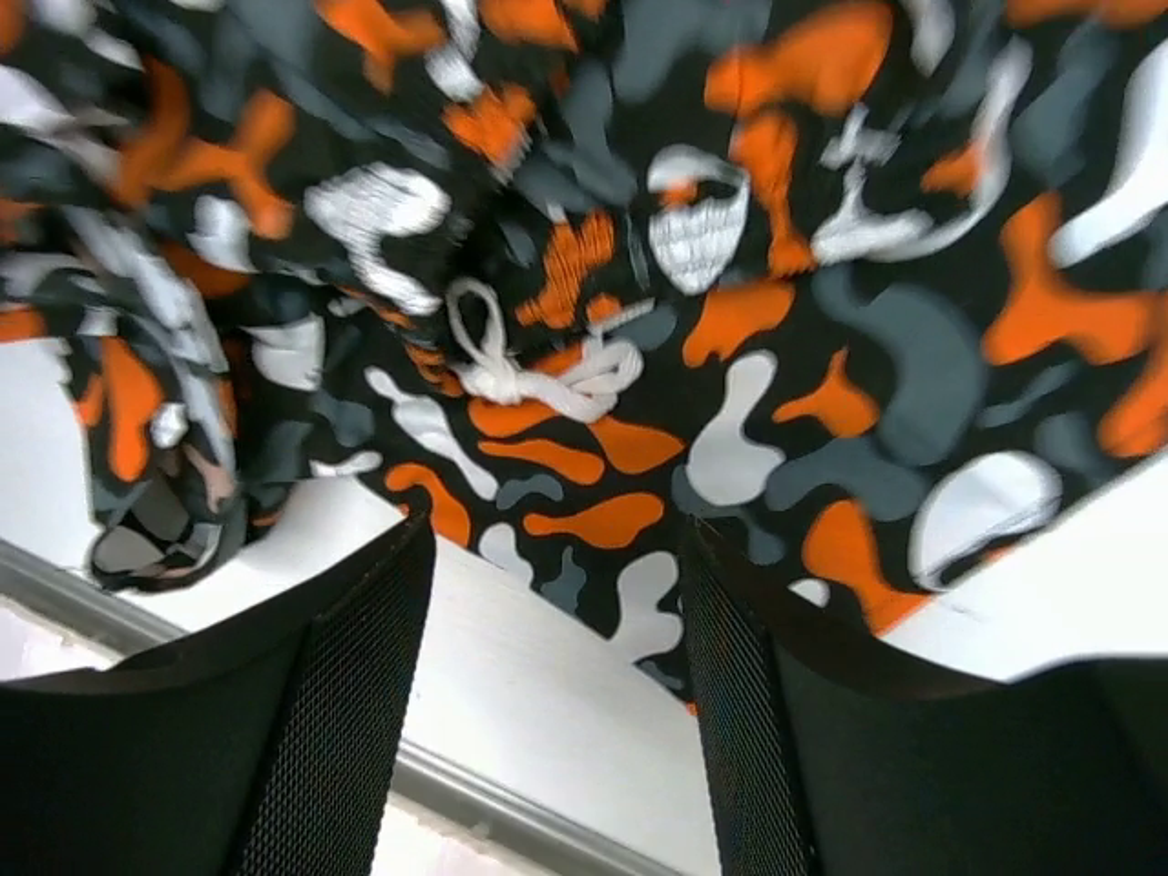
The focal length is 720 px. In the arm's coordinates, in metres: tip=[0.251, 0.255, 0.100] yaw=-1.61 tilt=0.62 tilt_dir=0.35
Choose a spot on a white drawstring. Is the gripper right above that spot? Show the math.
White drawstring: pixel (586, 391)
Going straight down, the gripper lands at: (630, 428)
Offset right in the picture ≈ -0.013 m
Offset up in the picture ≈ 0.011 m
Picture right, in the arm's axes = (cos(yaw), sin(yaw)) = (cos(-1.61), sin(-1.61)) = (-0.039, -0.999)
Picture up, in the arm's axes = (-sin(yaw), cos(yaw)) = (0.999, -0.039)
Move = offset right × picture right + offset up × picture up = -0.013 × (-0.039, -0.999) + 0.011 × (0.999, -0.039) = (0.011, 0.013) m
Goal = tip + move = (0.251, 0.255) + (0.011, 0.013) = (0.262, 0.268) m
Length of the move = √(0.011² + 0.013²) = 0.017 m
Lined up (within 0.02 m)? 0.017 < 0.02, so yes
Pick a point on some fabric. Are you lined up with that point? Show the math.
Fabric: pixel (865, 227)
Going straight down, the gripper lands at: (630, 428)
Offset right in the picture ≈ 0.061 m
Offset up in the picture ≈ 0.060 m
Picture right, in the arm's axes = (cos(yaw), sin(yaw)) = (cos(-1.61), sin(-1.61)) = (-0.039, -0.999)
Picture up, in the arm's axes = (-sin(yaw), cos(yaw)) = (0.999, -0.039)
Move = offset right × picture right + offset up × picture up = 0.061 × (-0.039, -0.999) + 0.060 × (0.999, -0.039) = (0.058, -0.063) m
Goal = tip + move = (0.251, 0.255) + (0.058, -0.063) = (0.309, 0.192) m
Length of the move = √(0.058² + (-0.063)²) = 0.086 m
Lined up (within 0.02 m)? 0.086 ≥ 0.02, so no
